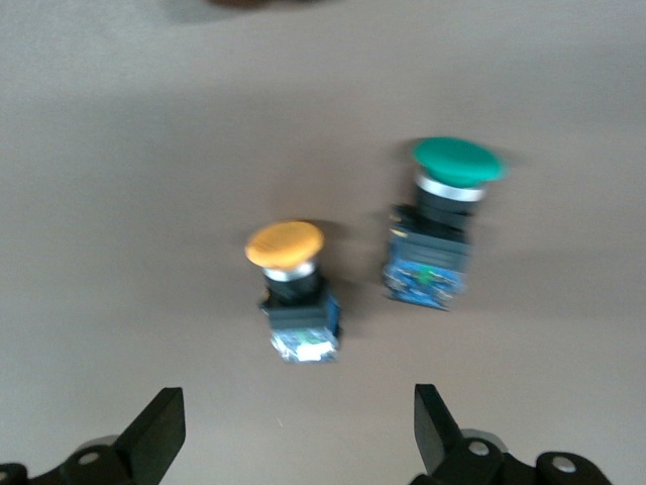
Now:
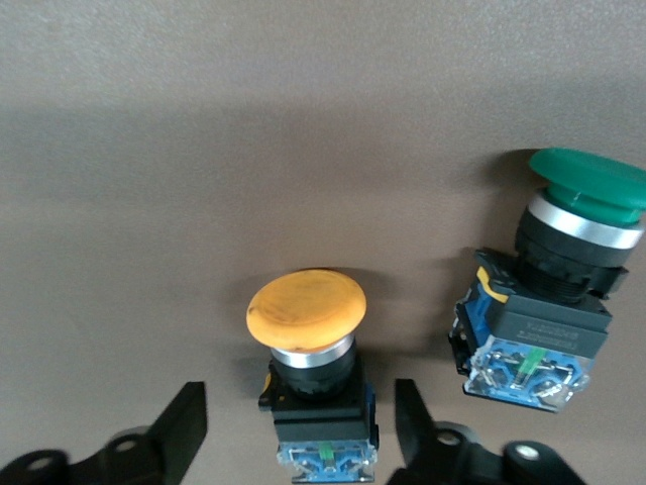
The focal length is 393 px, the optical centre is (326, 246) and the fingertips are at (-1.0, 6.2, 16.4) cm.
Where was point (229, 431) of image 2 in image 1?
[244, 336]
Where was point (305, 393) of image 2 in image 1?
[286, 298]
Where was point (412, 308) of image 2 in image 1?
[358, 246]
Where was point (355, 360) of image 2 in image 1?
[319, 279]
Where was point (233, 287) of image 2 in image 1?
[241, 234]
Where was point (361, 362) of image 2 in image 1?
[324, 281]
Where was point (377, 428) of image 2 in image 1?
[340, 329]
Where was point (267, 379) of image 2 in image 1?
[265, 294]
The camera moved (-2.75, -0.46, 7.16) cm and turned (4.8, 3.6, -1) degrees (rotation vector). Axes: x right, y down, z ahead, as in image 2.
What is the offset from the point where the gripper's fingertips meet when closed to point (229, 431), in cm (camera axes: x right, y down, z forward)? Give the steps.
In image 1: (244, 336)
Lens distortion: small
Corrected for the turn = (244, 336) rotated by (-4.8, -3.6, 1) degrees = (214, 371)
Disparity in y = 371 − 431 = -60 px
Pixels from centre = 371 − 246 = 125 px
Depth = (focal length × move down − pixels from centre × move ahead) ÷ disparity = (393 × (-0.46) − 125 × 7.16) ÷ (-60) = (-180.78 − 895) ÷ (-60) = -1075.78 ÷ (-60) = 17.9 cm
Right of the camera = (x − centre x) × depth ÷ focal length = (229 − 326) × 17.9 ÷ 393 = -4.4 cm
Down from the camera = (y − centre y) × depth ÷ focal length = (431 − 246) × 17.9 ÷ 393 = 8.4 cm
Offset = (right, down, depth) − fingertips = (-4.4, 8.4, 17.9) − (-1.0, 6.2, 16.4) = (-3.4, 2.2, 1.5) cm
Is that point where the fingertips would close? no
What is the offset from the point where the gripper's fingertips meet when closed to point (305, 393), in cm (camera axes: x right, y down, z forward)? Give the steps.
In image 1: (286, 298)
Lens distortion: small
Corrected for the turn = (286, 298) rotated by (-4.8, -3.6, 1) degrees = (259, 332)
Disparity in y = 332 − 393 = -61 px
Pixels from centre = 332 − 246 = 86 px
Depth = (focal length × move down − pixels from centre × move ahead) ÷ disparity = (393 × (-0.46) − 86 × 7.16) ÷ (-61) = (-180.78 − 615.76) ÷ (-61) = -796.54 ÷ (-61) = 13.1 cm
Right of the camera = (x − centre x) × depth ÷ focal length = (305 − 326) × 13.1 ÷ 393 = -0.7 cm
Down from the camera = (y − centre y) × depth ÷ focal length = (393 − 246) × 13.1 ÷ 393 = 4.9 cm
Offset = (right, down, depth) − fingertips = (-0.7, 4.9, 13.1) − (-1.0, 6.2, 16.4) = (0.3, -1.3, -3.3) cm
Is that point where the fingertips would close? maybe
